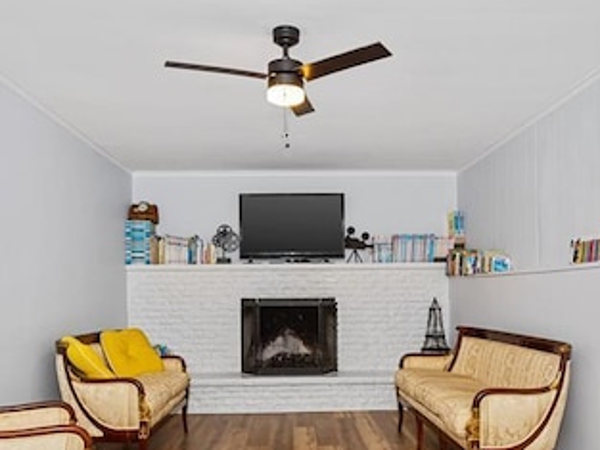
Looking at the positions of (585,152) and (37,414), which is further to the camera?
(585,152)

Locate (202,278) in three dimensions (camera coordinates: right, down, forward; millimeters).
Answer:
(-1063, 600, 6537)

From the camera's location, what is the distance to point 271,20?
2.97 meters

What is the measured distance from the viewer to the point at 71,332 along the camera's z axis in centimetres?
478

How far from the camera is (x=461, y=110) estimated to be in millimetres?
4462

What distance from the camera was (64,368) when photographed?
13.1 feet

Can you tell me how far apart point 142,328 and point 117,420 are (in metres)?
2.55

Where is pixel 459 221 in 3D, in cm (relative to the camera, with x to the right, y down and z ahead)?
(174, -2, 659)

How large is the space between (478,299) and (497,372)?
1.37m

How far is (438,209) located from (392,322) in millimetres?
1386

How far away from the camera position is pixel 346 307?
655cm

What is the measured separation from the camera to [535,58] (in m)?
3.46

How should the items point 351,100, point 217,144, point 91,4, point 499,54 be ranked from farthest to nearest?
point 217,144 > point 351,100 > point 499,54 > point 91,4

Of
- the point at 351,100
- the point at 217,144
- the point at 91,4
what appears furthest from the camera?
the point at 217,144

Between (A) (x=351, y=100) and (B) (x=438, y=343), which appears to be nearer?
(A) (x=351, y=100)

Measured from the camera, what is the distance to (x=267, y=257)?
260 inches

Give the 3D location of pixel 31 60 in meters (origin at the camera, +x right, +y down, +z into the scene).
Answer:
(-1.49, -0.90, 3.47)

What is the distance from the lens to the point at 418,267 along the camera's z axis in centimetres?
663

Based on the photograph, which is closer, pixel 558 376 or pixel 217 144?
pixel 558 376

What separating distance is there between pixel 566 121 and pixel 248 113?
7.21 ft

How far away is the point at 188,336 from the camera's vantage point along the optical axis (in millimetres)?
6470

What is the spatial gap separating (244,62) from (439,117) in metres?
1.80

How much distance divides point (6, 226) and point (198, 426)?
107 inches
